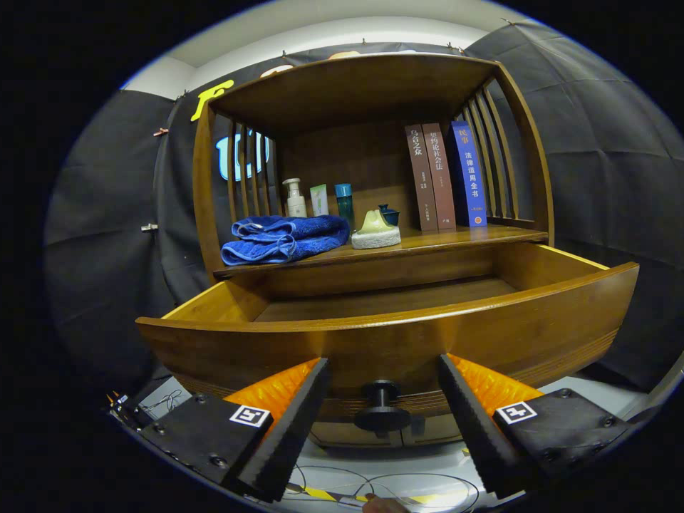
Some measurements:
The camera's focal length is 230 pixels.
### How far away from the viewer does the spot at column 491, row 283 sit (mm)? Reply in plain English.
The spot at column 491, row 283 appears at a camera distance of 358 mm.

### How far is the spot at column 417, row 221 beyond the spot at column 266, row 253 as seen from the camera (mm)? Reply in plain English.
How much farther the spot at column 417, row 221 is than the spot at column 266, row 253 from the camera: 275 mm.

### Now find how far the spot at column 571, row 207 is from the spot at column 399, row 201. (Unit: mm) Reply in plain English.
The straight-line distance between the spot at column 399, row 201 and the spot at column 571, row 207 is 613 mm.

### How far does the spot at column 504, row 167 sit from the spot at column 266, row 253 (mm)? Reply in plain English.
A string stretched from the spot at column 266, row 253 to the spot at column 504, row 167 would measure 442 mm.

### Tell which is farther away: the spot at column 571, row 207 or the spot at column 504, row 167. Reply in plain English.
Comparing how far the spot at column 571, row 207 and the spot at column 504, row 167 are from the camera, the farther is the spot at column 571, row 207.

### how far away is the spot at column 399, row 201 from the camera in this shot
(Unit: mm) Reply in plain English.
From the lens, the spot at column 399, row 201 is about 598 mm away.

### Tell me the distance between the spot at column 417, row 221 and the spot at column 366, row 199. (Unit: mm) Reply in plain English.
Taking depth into account, the spot at column 417, row 221 and the spot at column 366, row 199 are 155 mm apart.

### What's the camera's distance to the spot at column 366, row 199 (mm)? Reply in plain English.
The distance from the camera to the spot at column 366, row 199 is 615 mm.

